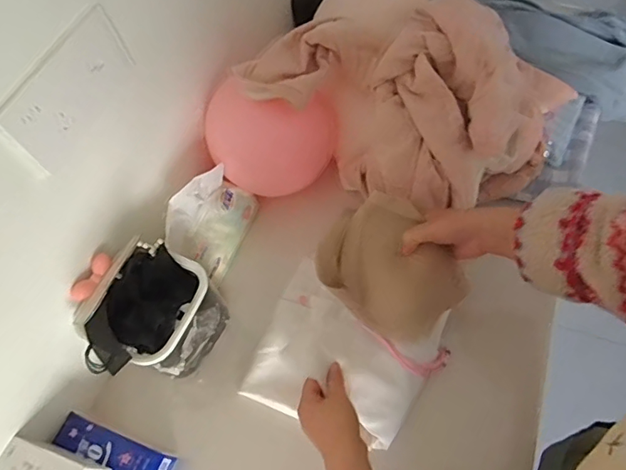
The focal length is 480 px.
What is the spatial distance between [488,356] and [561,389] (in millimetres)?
231

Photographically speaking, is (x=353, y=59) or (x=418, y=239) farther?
(x=353, y=59)

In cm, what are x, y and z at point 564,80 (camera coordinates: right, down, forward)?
(42.7, -26.3, 76.8)

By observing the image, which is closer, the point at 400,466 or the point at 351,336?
the point at 351,336

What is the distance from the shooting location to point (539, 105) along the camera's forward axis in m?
0.733

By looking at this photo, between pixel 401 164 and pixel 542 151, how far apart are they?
0.259 metres

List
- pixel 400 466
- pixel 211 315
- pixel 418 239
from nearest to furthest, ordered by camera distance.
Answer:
pixel 418 239, pixel 211 315, pixel 400 466

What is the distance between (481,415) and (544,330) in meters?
0.191

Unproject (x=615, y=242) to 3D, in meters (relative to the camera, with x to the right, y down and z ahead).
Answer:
(0.292, 0.007, 0.436)

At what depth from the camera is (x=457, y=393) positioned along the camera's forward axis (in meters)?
0.843

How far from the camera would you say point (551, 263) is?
0.487 metres

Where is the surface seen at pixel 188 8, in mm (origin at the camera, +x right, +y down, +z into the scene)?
(-362, -666, 1418)

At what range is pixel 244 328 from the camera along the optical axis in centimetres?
86.4

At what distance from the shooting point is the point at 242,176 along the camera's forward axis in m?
0.747

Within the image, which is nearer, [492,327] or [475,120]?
[475,120]

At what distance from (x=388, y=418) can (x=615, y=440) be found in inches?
13.07

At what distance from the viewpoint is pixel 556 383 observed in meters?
0.631

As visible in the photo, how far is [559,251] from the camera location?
0.480 m

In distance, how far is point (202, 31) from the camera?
4.924 ft

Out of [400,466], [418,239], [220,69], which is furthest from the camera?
[220,69]

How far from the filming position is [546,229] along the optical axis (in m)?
0.489

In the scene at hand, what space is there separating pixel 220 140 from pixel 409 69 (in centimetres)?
28.9

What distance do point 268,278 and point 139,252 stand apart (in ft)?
0.950
